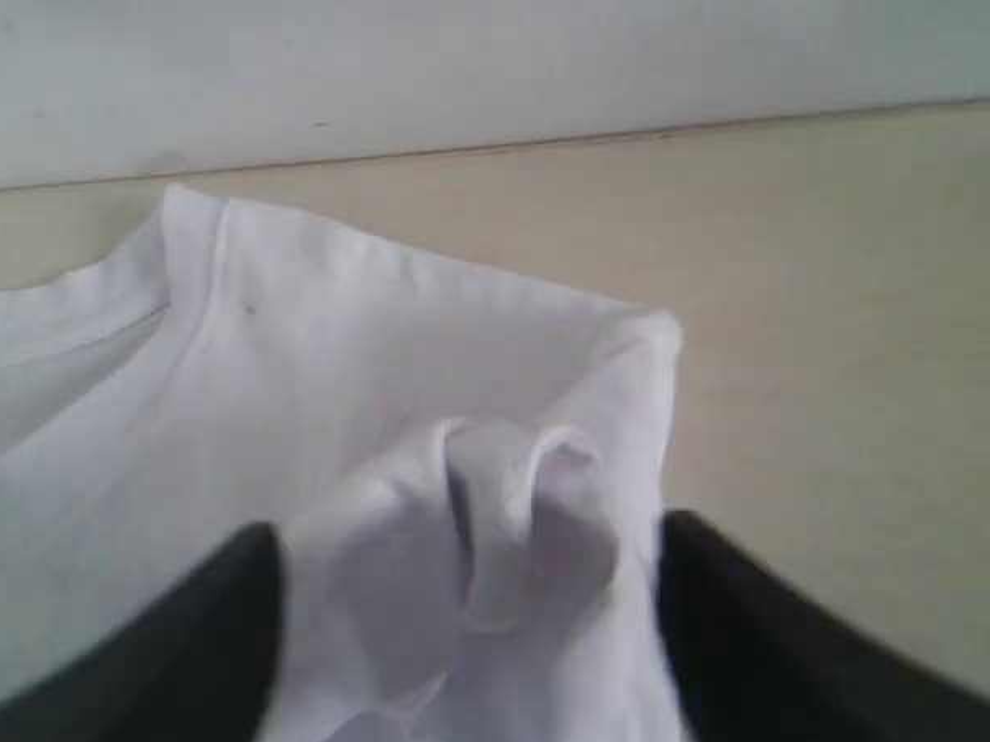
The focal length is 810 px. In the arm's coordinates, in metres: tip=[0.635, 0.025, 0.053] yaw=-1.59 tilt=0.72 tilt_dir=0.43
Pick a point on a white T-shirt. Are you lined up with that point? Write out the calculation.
White T-shirt: pixel (518, 511)
Where the gripper would land if lowered vertically: (502, 586)
Gap right in the picture ≈ 0.005 m
Gap up in the picture ≈ 0.011 m
Picture right, in the arm's axes = (cos(yaw), sin(yaw)) = (cos(-1.59), sin(-1.59)) = (-0.019, -1.000)
Picture up, in the arm's axes = (-sin(yaw), cos(yaw)) = (1.000, -0.019)
Move = gap right × picture right + gap up × picture up = 0.005 × (-0.019, -1.000) + 0.011 × (1.000, -0.019) = (0.011, -0.005) m
Goal = tip + move = (0.635, 0.025) + (0.011, -0.005) = (0.646, 0.020) m
Length of the move = √(0.011² + (-0.005)²) = 0.012 m
Lined up (within 0.02 m)? 0.012 < 0.02, so yes
